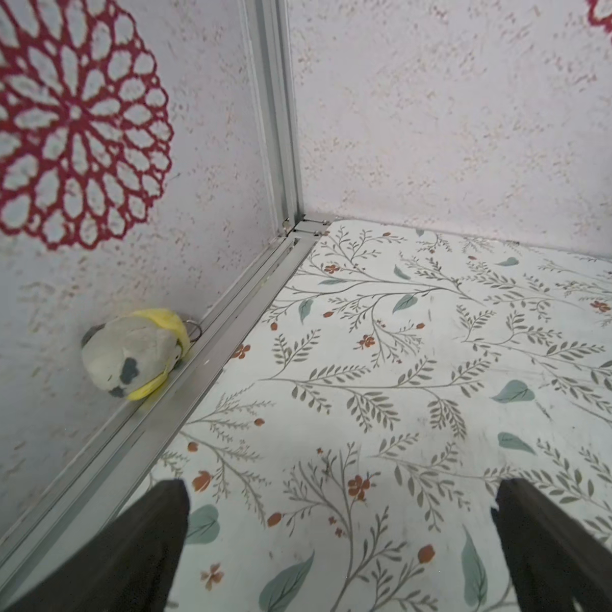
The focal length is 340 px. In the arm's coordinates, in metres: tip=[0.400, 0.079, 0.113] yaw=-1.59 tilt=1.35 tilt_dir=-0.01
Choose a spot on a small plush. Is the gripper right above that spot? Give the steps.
Small plush: pixel (133, 353)
Where the gripper would land: (354, 601)
Gap right in the image: about -0.164 m
Gap up in the image: about 0.133 m
Image right, in the arm's axes = (cos(yaw), sin(yaw)) = (cos(-1.59), sin(-1.59)) = (-0.019, -1.000)
Image up, in the arm's axes = (-sin(yaw), cos(yaw)) = (1.000, -0.019)
Move = gap right * image right + gap up * image up = -0.164 * (-0.019, -1.000) + 0.133 * (1.000, -0.019) = (0.136, 0.161) m
Target = tip + move = (0.400, 0.079) + (0.136, 0.161) = (0.536, 0.240) m
Length of the move = sqrt(0.136^2 + 0.161^2) = 0.211 m
Lined up (within 0.02 m)? 0.211 >= 0.02, so no
